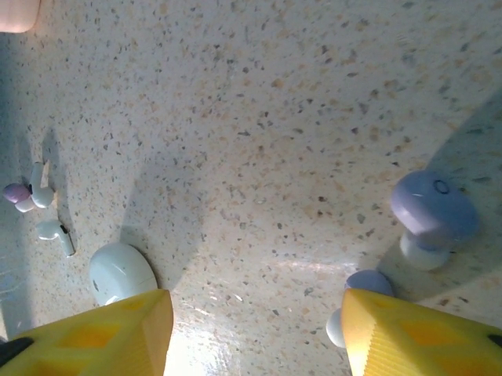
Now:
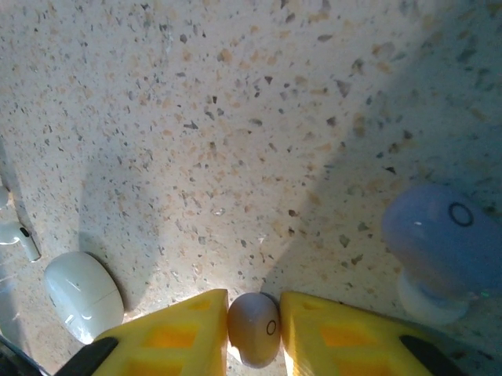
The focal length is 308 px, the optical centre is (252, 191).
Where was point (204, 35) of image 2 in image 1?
[262, 68]
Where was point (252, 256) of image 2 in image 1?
[286, 236]
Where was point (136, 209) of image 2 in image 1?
[185, 202]
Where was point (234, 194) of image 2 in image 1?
[275, 186]
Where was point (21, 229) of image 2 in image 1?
[61, 226]
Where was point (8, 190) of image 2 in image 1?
[53, 191]
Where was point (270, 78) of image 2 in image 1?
[311, 100]
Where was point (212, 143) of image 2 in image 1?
[260, 147]
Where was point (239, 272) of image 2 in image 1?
[273, 251]
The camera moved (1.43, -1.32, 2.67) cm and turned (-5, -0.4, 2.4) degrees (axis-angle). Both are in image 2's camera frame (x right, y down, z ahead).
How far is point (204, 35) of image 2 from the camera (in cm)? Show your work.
In image 1: (262, 68)
Lens distortion: small
With the camera's turn undone = (262, 68) rotated by (5, 0.4, -2.4) degrees = (259, 35)
Shift in x = 259 − 204 = 55 px
Pixels from centre = 259 − 252 = 7 px
Depth = (focal length × move right − pixels from centre × move ahead) ÷ shift = (308 × 1.43 − 7 × 2.67) ÷ 55 = (440.44 − 18.69) ÷ 55 = 421.75 ÷ 55 = 7.7 cm
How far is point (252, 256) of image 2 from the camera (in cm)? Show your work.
In image 1: (286, 236)
Lens distortion: small
With the camera's turn undone = (286, 236) rotated by (5, 0.4, -2.4) degrees = (289, 207)
Shift in y = 207 − 256 = -49 px
Pixels from centre = 207 − 191 = 16 px
Depth = (focal length × move down − pixels from centre × move ahead) ÷ shift = (308 × (-1.32) − 16 × 2.67) ÷ (-49) = (-406.56 − 42.72) ÷ (-49) = -449.28 ÷ (-49) = 9.2 cm
